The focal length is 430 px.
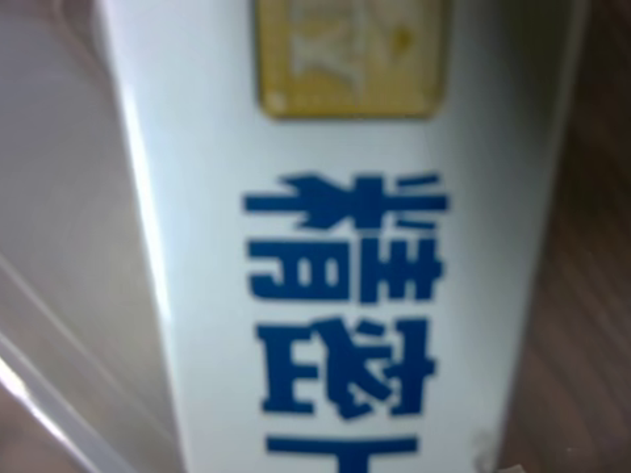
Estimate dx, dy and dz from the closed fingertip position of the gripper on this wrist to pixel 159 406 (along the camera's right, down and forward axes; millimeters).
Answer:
(-84, 53, 127)

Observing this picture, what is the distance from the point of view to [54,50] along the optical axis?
0.591ft

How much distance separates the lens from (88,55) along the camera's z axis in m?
0.18

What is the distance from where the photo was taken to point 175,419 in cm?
22.3

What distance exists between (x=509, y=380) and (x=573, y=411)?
0.03m

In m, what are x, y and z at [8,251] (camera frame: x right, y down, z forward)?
(-0.149, 0.007, 0.213)

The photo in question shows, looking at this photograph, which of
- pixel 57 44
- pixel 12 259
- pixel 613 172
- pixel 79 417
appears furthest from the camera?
pixel 79 417

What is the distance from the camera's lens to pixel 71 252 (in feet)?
0.68

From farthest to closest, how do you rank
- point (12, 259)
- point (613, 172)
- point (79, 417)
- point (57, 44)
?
point (79, 417), point (12, 259), point (57, 44), point (613, 172)

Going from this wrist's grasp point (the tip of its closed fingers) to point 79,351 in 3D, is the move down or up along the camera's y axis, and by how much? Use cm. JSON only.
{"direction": "down", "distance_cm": 2.4}

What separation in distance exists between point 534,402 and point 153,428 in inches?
7.43

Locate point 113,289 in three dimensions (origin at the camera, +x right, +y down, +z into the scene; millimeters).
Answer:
(-96, 25, 207)

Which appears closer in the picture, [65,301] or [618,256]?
[618,256]

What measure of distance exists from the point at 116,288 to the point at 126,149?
0.221ft

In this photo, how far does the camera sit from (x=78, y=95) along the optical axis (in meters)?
0.18

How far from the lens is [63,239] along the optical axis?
0.20m

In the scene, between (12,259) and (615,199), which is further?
(12,259)

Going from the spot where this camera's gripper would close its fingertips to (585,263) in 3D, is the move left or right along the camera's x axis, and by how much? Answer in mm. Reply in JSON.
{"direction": "right", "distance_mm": 101}

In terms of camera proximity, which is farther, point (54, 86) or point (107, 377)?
point (107, 377)

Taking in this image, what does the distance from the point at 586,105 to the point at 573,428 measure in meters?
0.14

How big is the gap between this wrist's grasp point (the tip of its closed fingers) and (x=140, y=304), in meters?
0.14

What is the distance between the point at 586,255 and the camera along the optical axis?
0.16 meters

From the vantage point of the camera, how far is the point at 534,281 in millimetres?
167

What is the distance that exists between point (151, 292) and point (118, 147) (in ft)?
0.22

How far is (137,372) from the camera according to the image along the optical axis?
0.718 ft

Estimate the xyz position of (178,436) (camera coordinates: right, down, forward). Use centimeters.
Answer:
(-7.2, 10.5, 22.6)

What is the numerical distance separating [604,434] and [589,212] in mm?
101
